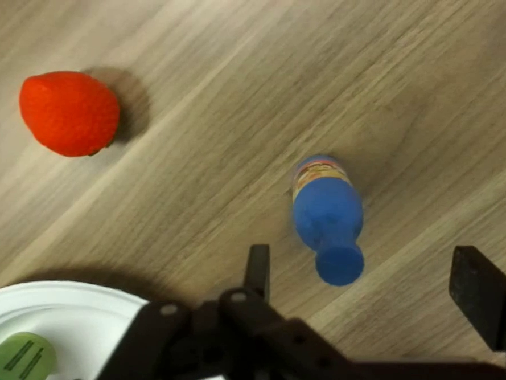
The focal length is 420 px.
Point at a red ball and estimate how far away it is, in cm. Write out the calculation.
Position in the image: (68, 114)
Edge pixels: (69, 71), (69, 156)
Size in the image = 156 - 71 = 85 px
Actual size ≈ 4.2 cm
Distance = focal length · actual size / size in the image = 420 · 4.2 / 85 = 20.8 cm
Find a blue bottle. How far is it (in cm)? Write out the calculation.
Position in the image: (329, 211)
Edge pixels: (293, 221), (363, 219)
Size in the image = √((363 - 293)² + (221 - 219)²) = 70 px
Actual size ≈ 3.1 cm
Distance = focal length · actual size / size in the image = 420 · 3.1 / 70 = 18.6 cm
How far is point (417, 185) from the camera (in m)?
0.25
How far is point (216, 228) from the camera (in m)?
0.26
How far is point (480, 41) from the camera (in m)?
0.22
